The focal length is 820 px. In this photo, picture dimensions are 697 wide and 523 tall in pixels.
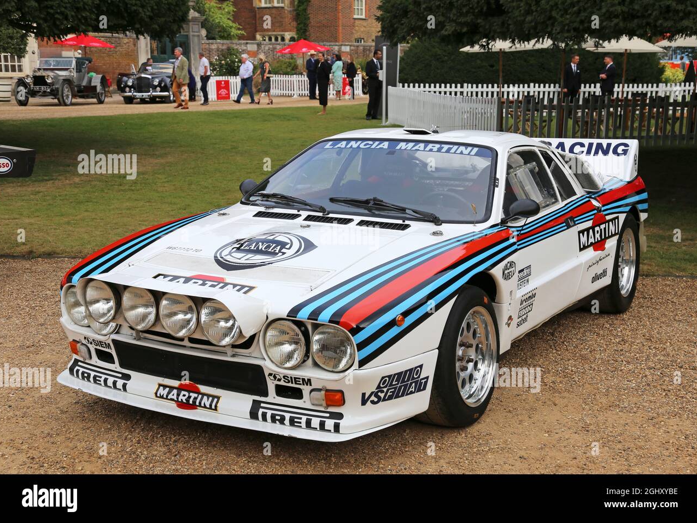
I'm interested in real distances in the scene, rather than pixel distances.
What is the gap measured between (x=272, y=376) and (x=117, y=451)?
1.00m

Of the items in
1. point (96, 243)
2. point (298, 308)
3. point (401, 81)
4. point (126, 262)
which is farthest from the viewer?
point (401, 81)

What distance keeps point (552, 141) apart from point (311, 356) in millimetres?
4739

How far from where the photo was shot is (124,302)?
428cm

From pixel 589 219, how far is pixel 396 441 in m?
2.67

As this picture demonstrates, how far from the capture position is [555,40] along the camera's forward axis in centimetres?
1134

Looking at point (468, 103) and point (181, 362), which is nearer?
point (181, 362)

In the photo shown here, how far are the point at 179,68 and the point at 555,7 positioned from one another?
668 inches

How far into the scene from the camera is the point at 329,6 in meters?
52.2

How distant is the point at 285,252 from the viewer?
15.0ft

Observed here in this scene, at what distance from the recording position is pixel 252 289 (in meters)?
4.12

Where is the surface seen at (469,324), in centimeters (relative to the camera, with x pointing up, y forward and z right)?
(-36, 464, 68)

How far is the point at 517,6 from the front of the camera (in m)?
12.0

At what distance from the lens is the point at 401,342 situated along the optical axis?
403cm

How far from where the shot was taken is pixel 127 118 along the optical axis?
23.5 metres

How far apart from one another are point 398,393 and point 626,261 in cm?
378

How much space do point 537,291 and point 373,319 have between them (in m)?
1.82

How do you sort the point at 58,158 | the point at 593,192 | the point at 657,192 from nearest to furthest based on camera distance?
the point at 593,192 < the point at 657,192 < the point at 58,158

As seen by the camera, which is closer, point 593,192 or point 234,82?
point 593,192

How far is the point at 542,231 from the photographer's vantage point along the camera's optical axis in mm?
5490

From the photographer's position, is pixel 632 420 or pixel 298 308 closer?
pixel 298 308

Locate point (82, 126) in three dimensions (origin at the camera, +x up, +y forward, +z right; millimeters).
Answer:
(3484, 21324, -6884)

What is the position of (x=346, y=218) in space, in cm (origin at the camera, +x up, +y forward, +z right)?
(27, 514, -1)
